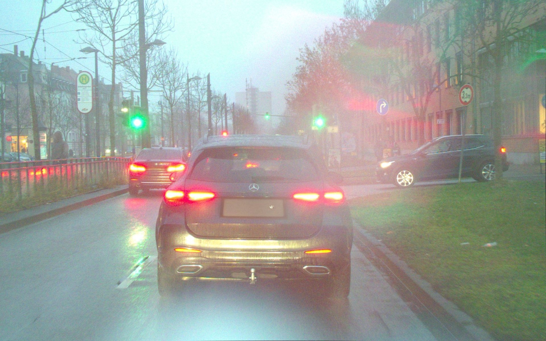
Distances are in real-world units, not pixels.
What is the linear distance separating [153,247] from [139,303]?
0.49 m

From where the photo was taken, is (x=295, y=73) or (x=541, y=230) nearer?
(x=295, y=73)

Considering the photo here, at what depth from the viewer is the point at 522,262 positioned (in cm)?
1082

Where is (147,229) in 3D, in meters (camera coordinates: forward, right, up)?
(8.33, -1.06, -0.53)

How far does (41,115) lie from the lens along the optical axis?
25.2m

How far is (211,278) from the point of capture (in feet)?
27.4

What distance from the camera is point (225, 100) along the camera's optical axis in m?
8.39

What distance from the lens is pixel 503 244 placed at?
12.8 m

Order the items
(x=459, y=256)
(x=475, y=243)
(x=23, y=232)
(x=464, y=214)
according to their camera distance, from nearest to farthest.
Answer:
(x=459, y=256)
(x=475, y=243)
(x=23, y=232)
(x=464, y=214)

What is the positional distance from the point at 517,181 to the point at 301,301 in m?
18.1

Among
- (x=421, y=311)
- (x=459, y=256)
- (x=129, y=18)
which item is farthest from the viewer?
(x=129, y=18)

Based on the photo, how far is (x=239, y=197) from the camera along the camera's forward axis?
331 inches

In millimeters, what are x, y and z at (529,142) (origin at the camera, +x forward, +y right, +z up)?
(47909, 12675, 1214)

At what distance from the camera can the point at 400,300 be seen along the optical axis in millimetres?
8313

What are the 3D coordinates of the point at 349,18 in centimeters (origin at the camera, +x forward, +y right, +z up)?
(3635, 291, 550)

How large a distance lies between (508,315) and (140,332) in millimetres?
3025

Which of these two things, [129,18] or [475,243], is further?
[129,18]

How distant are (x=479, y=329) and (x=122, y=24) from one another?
31702 millimetres

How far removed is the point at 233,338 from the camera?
8.24m

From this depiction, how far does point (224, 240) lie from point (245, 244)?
19 cm

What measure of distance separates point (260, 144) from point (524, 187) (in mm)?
17214

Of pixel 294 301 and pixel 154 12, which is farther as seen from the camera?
pixel 154 12

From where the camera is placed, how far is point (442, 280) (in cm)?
988
